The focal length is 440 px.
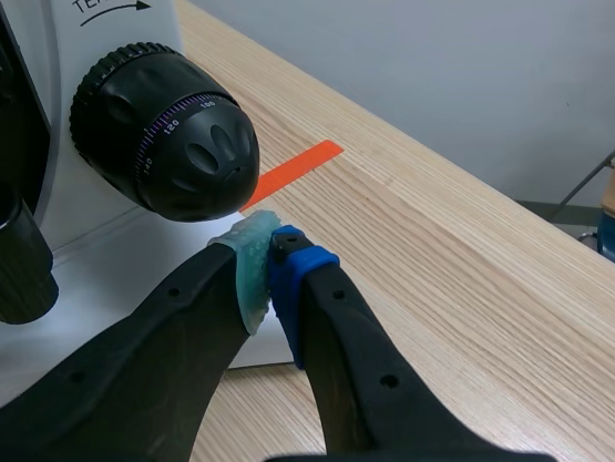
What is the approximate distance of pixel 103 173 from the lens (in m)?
0.162

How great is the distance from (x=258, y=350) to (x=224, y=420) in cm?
3.9

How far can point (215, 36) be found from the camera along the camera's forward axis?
1.676ft

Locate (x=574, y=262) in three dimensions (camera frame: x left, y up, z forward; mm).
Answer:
(-200, -23, 320)

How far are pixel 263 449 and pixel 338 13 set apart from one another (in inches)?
34.37

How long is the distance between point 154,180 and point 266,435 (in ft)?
0.468

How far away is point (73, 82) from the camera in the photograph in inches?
6.05

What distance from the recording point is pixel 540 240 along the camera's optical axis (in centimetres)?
33.3

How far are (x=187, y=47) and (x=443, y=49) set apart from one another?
0.662 meters

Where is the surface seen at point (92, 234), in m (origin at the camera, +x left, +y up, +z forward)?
(0.101, -0.002, 0.203)

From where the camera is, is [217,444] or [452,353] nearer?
[217,444]

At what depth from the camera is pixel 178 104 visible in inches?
5.74

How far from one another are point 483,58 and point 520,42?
78mm

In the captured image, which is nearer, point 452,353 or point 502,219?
point 452,353

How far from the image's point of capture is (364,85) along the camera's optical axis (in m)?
1.010

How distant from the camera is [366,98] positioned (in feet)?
3.401

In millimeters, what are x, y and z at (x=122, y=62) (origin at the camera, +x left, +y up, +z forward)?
(65, 59, 152)

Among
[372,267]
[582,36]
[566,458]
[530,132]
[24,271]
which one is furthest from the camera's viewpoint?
[530,132]

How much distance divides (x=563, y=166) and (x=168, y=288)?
1.284m

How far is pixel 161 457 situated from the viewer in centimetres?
7.8

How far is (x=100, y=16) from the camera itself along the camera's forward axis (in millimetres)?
149

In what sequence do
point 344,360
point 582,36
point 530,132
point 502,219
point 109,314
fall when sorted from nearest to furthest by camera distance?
point 344,360 → point 109,314 → point 502,219 → point 582,36 → point 530,132

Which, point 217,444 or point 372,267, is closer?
point 217,444
